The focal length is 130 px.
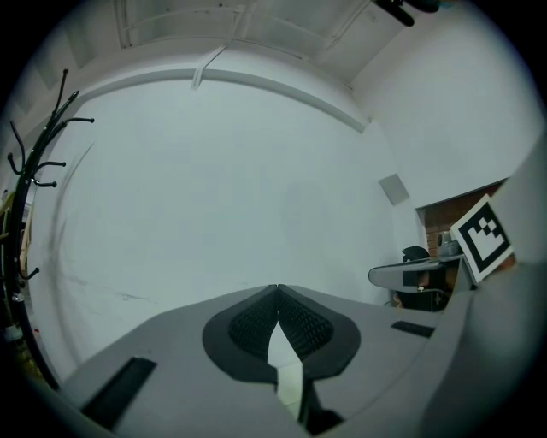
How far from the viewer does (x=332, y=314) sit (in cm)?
6.0

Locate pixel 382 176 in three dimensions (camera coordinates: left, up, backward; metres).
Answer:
(-0.743, 0.300, -0.723)

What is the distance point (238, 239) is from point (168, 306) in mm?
295

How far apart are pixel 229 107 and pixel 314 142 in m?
0.46

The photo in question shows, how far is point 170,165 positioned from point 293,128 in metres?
0.57

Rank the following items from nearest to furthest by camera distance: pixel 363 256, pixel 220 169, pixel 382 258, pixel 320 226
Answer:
pixel 220 169 < pixel 320 226 < pixel 363 256 < pixel 382 258

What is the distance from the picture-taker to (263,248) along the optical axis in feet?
1.31

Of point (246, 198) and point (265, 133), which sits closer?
point (246, 198)

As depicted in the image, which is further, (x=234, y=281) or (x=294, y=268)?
(x=294, y=268)

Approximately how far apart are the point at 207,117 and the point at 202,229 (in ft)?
1.56

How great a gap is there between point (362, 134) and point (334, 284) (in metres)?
1.17

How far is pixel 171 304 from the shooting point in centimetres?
26.9

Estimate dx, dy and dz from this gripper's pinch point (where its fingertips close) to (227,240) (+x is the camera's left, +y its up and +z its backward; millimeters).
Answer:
(149, -9, -258)

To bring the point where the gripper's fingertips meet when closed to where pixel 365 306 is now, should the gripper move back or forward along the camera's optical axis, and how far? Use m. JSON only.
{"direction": "back", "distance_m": 0.048}

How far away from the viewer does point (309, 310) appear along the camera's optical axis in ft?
0.23

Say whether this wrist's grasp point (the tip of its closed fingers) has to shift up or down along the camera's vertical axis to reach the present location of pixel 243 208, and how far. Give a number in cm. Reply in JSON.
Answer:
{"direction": "up", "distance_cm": 9.0}

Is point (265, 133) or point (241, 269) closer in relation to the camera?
point (241, 269)

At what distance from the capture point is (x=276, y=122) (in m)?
0.54

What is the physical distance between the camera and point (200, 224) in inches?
13.77

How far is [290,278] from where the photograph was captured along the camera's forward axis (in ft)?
1.34

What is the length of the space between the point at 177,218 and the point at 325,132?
856mm

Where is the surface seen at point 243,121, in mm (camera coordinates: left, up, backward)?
(142, 436, -480)

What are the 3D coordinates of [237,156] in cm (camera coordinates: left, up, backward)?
(13.9, 23.0, -43.5)

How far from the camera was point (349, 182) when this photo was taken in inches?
24.55

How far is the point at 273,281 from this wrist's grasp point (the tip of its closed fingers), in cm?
31.3

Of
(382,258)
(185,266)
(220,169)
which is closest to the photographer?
(185,266)

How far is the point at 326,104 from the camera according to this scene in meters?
0.69
